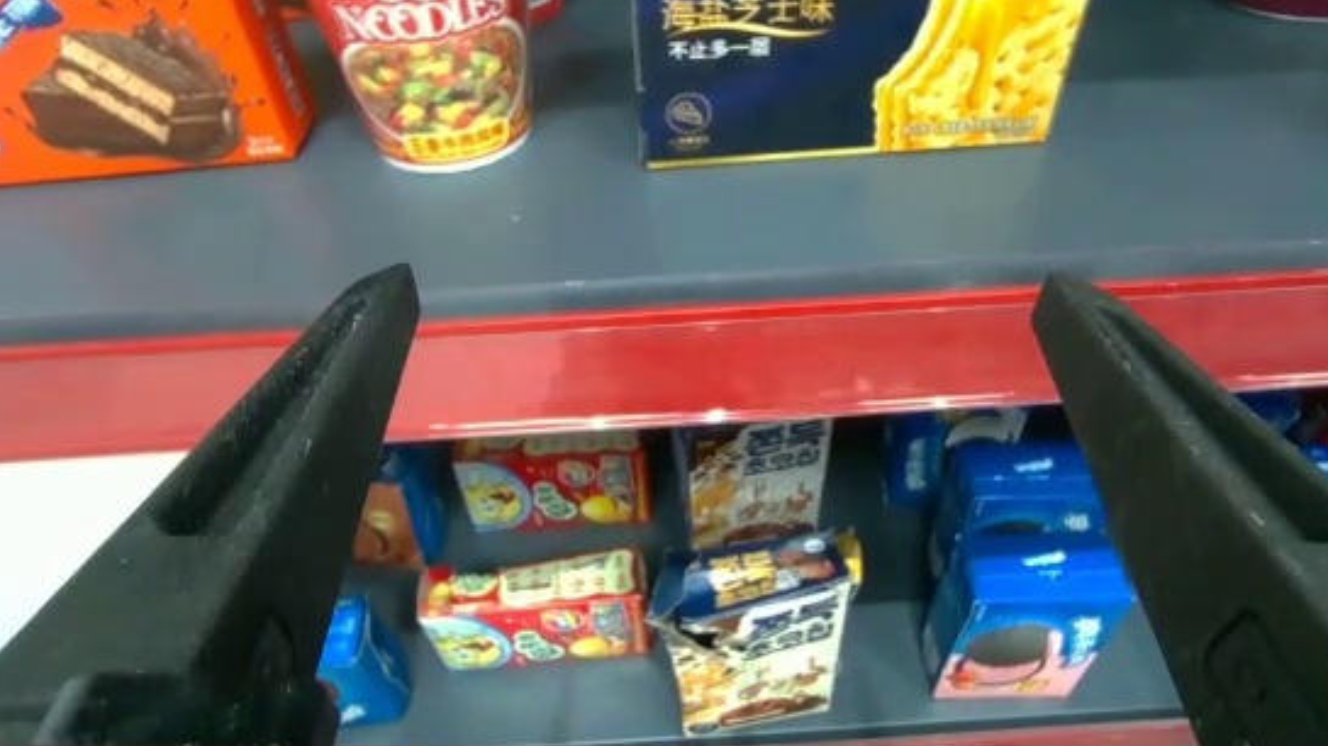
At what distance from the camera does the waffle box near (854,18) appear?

28.3 centimetres.

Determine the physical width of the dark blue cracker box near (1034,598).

12.3 centimetres.

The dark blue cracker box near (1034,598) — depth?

50.0 centimetres.

